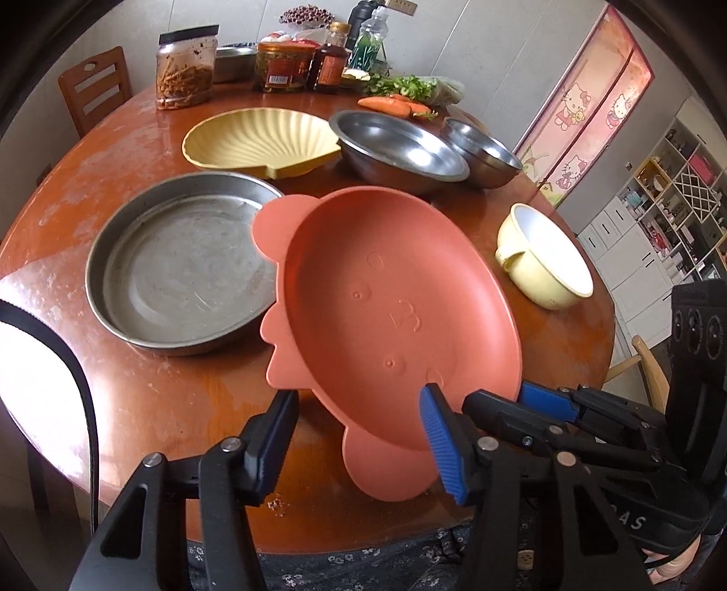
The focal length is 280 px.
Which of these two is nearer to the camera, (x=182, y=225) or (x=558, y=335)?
(x=182, y=225)

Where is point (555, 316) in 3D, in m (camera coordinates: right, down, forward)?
(0.199, -0.001, 0.234)

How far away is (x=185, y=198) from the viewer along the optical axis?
0.521 ft

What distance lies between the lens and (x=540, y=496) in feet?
0.200

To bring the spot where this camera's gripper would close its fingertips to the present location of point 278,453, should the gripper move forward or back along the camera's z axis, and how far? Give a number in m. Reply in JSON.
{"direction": "back", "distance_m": 0.048}

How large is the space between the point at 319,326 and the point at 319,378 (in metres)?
0.030

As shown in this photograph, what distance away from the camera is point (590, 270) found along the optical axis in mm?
345

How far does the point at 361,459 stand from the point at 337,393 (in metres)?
0.030

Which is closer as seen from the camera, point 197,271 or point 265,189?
point 197,271

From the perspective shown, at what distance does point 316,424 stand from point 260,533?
6.2 centimetres

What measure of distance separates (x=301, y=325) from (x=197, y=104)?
42.2 centimetres

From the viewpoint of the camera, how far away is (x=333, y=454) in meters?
0.122

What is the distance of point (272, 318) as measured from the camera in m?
0.112

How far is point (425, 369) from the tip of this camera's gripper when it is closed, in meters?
0.040

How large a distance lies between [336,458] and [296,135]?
295mm

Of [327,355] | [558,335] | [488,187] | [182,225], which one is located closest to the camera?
[327,355]

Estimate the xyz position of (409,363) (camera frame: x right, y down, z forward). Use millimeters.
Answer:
(26, 24, 145)

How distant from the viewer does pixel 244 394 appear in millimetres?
124

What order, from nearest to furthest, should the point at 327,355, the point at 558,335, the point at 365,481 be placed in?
the point at 365,481
the point at 327,355
the point at 558,335

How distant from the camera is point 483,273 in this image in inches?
6.72

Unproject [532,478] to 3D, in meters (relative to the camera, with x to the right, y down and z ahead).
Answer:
(0.052, 0.048, 0.062)

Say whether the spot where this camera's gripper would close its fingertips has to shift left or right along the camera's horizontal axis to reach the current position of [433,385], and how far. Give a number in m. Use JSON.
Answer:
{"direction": "right", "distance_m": 0.032}

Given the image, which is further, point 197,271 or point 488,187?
point 488,187

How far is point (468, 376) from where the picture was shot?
0.151 metres

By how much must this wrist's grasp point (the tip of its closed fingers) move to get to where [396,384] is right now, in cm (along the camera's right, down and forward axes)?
(1.9, -0.1, 0.6)

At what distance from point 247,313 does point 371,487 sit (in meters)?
0.106

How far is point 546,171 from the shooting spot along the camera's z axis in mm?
1532
